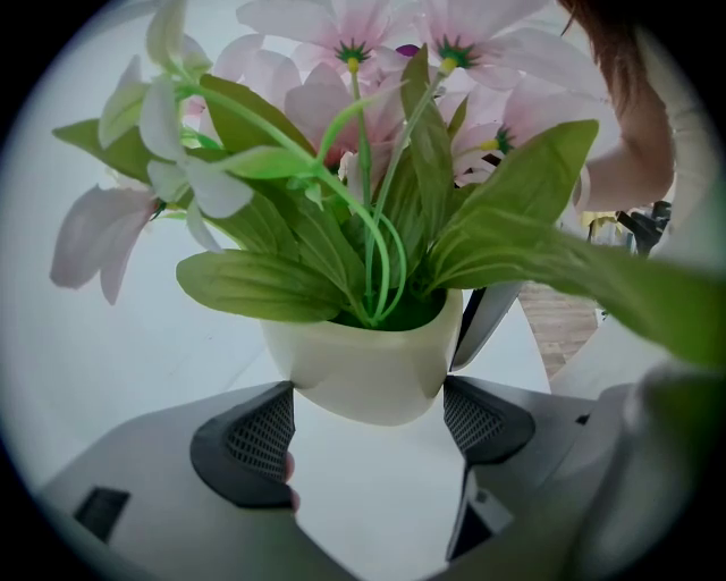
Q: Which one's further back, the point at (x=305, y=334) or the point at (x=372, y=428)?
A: The point at (x=372, y=428) sits farther back.
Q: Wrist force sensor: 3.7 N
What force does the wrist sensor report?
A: 3.7 N
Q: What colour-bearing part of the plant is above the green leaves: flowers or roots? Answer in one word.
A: Flowers
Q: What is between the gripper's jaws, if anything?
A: a white flower pot
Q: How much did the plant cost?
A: The photo can't show what the plant cost.
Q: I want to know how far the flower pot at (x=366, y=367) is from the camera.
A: Around 6.4 cm.
